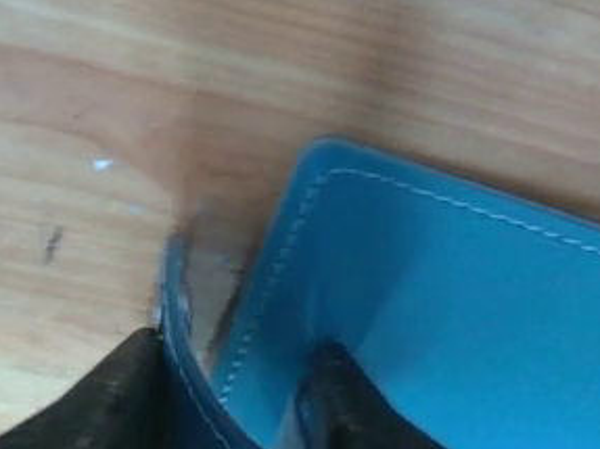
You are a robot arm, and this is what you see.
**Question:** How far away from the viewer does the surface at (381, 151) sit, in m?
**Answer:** 0.130 m

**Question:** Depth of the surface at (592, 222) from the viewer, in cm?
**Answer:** 13.8 cm

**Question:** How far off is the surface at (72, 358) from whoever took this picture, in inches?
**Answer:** 6.0 in

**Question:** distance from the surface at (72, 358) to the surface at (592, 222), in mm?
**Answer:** 88 mm

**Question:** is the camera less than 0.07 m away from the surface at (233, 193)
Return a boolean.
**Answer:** False

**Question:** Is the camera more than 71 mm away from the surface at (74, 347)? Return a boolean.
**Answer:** True

